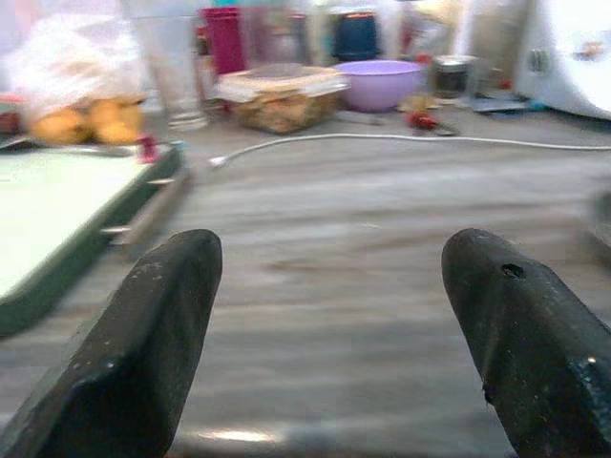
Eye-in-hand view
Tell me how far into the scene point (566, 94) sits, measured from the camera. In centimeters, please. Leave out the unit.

47.4

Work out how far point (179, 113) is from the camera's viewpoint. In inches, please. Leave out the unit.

21.1

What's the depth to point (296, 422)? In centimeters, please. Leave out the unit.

15.5

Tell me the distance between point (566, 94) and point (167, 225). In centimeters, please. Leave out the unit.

49.0

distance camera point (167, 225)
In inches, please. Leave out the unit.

11.9

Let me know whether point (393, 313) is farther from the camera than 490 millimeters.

No.

